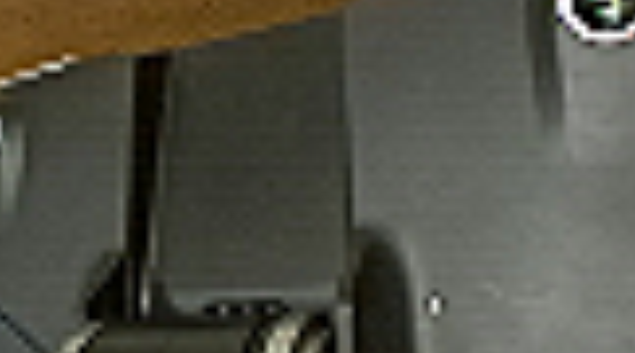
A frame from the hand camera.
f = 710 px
Need the closer of the point at 482,247 and the point at 278,145 to the camera.
The point at 482,247
Is it the point at 223,278 or the point at 505,294 that's closer to the camera?
The point at 505,294
Depth estimate for the point at 576,200, please.
43.6 centimeters
Distance of the point at 309,105 from the lens?
55.6 centimeters
Range to the point at 560,215?
43.7 centimeters
